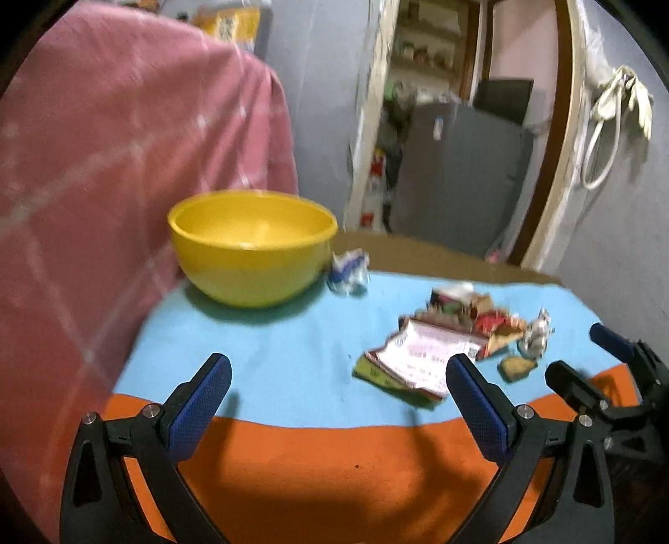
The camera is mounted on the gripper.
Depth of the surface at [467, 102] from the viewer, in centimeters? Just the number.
128.9
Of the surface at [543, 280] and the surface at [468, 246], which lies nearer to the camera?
surface at [543, 280]
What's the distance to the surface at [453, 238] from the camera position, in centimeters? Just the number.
111.3
